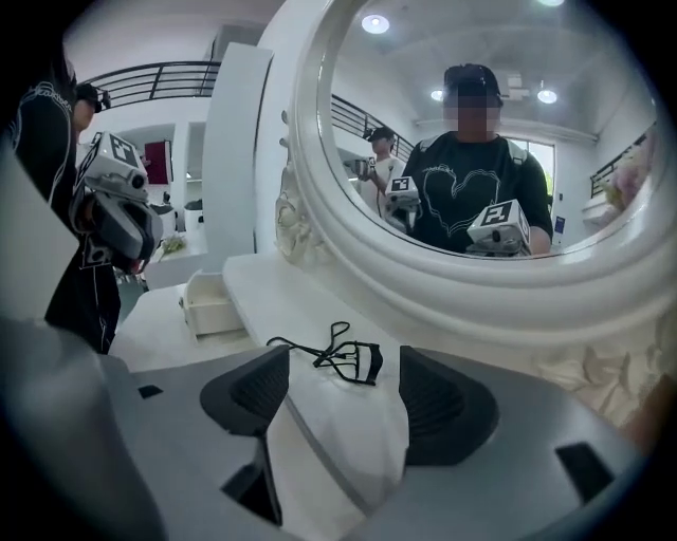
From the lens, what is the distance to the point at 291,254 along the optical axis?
0.308 m

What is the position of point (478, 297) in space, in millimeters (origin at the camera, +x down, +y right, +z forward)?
(17, 83, 77)

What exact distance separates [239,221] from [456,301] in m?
0.894

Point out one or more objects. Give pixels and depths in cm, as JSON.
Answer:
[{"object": "drawer", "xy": [211, 305], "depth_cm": 21.2}, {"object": "curler", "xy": [342, 357], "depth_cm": 12.5}]

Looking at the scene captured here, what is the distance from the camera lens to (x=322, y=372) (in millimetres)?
116

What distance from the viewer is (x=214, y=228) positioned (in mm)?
650

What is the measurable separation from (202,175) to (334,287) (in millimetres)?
821

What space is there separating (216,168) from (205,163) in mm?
57

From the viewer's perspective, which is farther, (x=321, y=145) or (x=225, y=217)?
(x=225, y=217)

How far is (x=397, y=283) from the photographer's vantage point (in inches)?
4.84

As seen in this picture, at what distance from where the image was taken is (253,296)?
20.6 cm

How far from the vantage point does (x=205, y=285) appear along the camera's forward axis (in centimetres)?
30.8

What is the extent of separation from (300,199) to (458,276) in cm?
24.8

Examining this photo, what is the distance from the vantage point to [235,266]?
292 millimetres

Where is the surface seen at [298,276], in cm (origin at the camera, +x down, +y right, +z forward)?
(1.3, -7.2, 28.1)

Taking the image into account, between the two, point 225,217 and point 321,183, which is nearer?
point 321,183

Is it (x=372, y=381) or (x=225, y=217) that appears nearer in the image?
(x=372, y=381)

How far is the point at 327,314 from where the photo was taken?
0.613 ft
